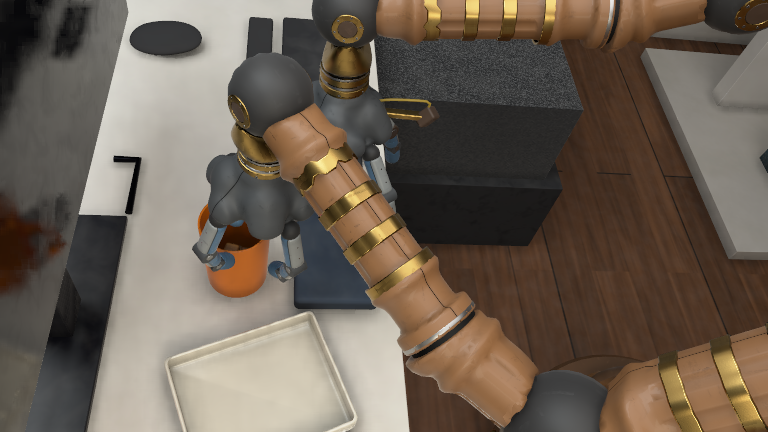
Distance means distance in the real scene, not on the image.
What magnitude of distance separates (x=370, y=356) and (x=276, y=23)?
76.8 centimetres

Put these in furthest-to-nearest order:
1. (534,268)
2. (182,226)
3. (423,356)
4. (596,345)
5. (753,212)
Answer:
(753,212) → (534,268) → (596,345) → (182,226) → (423,356)

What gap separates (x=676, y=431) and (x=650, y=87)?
7.840 ft

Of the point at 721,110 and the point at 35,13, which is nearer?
the point at 35,13

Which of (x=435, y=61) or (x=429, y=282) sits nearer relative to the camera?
(x=429, y=282)

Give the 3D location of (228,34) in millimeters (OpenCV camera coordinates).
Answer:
(-320, -373, 1328)

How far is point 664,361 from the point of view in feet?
1.718

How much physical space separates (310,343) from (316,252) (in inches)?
5.75

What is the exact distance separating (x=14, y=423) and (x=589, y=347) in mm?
1616

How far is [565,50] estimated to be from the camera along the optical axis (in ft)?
8.788

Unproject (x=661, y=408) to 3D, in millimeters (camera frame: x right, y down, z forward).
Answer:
(217, 150, 505)

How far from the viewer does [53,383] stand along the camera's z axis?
0.863m

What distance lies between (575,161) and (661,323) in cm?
64.6

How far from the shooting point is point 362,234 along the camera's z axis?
58.7cm

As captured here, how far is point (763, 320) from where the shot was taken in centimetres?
203.6

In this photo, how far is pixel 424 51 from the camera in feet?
5.381

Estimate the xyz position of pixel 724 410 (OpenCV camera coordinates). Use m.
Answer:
(0.255, 0.146, 0.483)

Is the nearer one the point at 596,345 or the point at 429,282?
the point at 429,282

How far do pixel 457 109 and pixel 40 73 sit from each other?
3.580 feet

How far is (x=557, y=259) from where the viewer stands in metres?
2.050

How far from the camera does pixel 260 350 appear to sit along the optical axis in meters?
0.941

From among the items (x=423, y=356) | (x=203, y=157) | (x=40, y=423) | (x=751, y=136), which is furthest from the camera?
(x=751, y=136)

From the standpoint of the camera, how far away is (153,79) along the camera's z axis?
122.4cm
